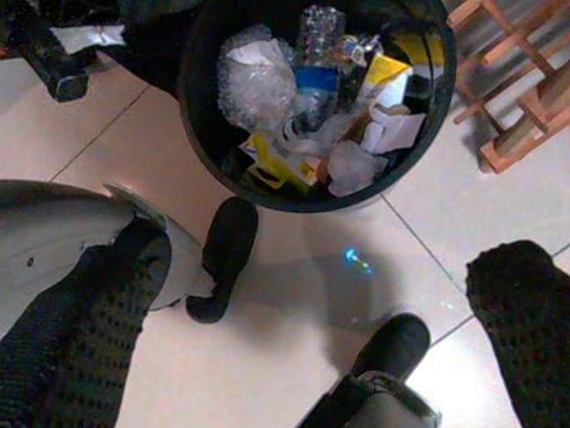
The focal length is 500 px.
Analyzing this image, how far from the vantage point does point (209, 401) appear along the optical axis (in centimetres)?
64.5

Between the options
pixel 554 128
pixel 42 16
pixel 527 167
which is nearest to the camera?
pixel 42 16

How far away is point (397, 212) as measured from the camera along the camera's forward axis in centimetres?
62.8

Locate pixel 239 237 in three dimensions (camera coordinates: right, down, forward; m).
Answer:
(-0.060, 0.030, 0.650)

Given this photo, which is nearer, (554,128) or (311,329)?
(554,128)

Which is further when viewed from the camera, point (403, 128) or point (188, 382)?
point (188, 382)

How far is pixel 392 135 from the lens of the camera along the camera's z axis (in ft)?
1.71

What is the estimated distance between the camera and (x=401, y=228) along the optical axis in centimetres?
62.5

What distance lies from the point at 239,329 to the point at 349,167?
26.7 cm

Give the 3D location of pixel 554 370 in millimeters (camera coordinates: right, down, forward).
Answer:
(40, 23, 74)

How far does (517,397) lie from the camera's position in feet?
0.28

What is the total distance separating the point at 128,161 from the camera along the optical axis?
0.70m

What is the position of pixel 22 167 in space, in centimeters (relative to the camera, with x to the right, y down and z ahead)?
(-39.3, -7.0, 73.7)

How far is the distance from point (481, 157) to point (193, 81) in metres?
0.36

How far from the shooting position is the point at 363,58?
54.2 centimetres

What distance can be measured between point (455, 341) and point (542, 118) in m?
0.31

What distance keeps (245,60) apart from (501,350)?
458 millimetres

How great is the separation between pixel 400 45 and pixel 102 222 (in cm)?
38.3

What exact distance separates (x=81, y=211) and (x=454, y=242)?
1.541 ft

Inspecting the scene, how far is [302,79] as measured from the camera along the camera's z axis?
519 mm

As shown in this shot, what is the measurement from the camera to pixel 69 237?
25.8 cm

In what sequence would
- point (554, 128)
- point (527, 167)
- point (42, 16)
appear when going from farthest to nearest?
point (527, 167), point (554, 128), point (42, 16)

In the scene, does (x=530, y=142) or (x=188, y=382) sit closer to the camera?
(x=530, y=142)
